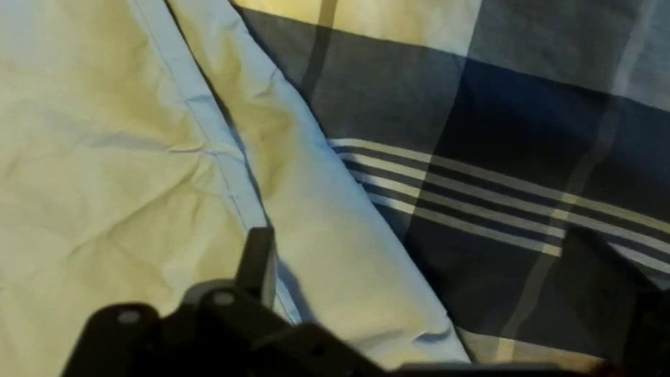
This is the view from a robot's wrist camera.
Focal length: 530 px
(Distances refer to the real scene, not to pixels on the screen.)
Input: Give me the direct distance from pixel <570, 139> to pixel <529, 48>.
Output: 0.05 m
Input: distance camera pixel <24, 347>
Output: 0.31 m
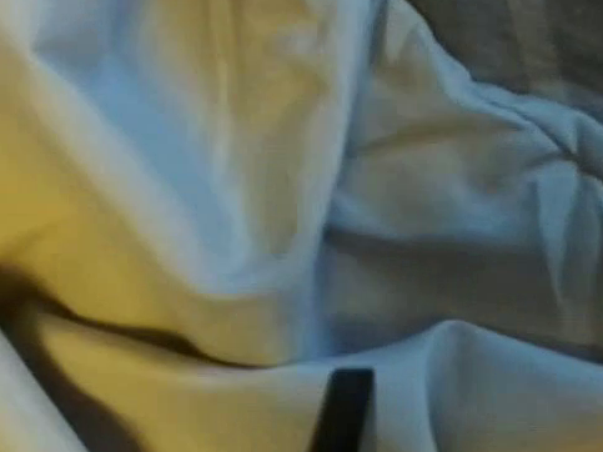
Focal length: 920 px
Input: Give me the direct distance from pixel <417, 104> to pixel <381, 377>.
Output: 0.07 m
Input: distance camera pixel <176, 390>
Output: 0.25 m
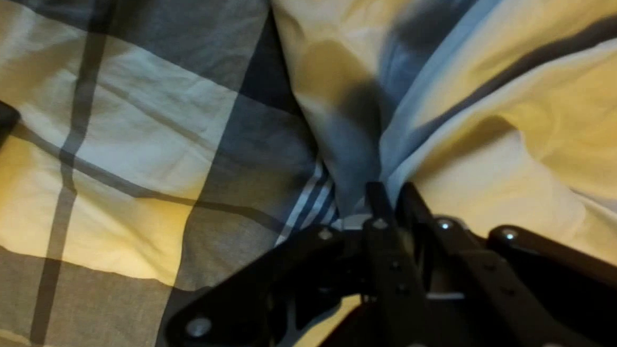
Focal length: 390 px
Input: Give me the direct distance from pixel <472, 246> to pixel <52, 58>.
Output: 0.22 m
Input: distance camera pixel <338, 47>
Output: 0.20 m
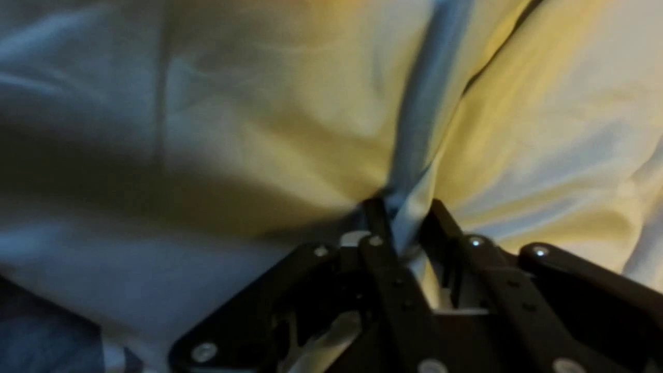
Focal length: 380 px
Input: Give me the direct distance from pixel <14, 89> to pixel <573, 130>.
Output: 0.20 m
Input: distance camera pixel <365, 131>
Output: 0.13 m
